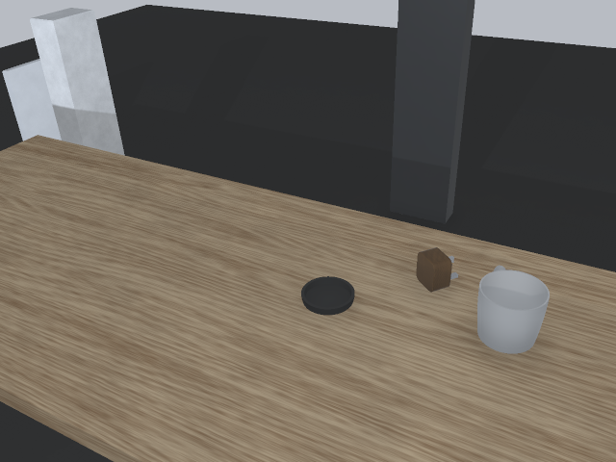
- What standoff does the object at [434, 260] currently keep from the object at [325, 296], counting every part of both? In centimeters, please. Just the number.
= 8.7
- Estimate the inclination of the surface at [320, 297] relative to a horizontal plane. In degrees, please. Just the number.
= 0
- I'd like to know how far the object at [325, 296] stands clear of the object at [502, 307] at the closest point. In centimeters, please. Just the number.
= 14.5
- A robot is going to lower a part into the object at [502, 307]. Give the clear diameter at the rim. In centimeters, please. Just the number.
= 6.8
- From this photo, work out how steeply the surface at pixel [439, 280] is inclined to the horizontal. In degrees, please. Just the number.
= 90
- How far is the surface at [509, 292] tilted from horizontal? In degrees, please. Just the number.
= 86
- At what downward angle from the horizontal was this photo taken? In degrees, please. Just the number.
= 32
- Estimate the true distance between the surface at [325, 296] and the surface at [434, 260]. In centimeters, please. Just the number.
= 13.9
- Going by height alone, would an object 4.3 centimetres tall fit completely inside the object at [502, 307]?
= Yep.
